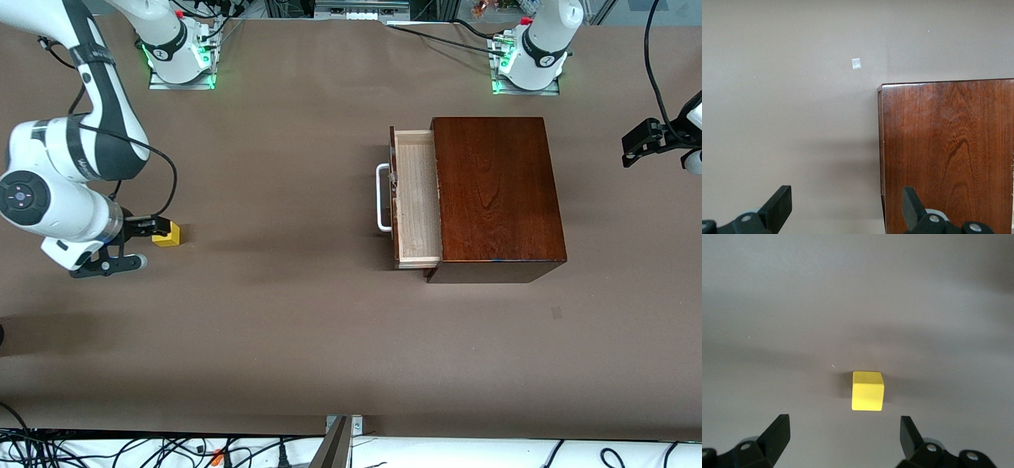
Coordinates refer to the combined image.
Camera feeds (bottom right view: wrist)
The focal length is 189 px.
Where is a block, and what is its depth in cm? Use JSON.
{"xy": [868, 397], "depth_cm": 30.0}
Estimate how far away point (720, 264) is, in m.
0.281
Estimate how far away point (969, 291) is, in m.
0.299
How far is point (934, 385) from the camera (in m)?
0.350
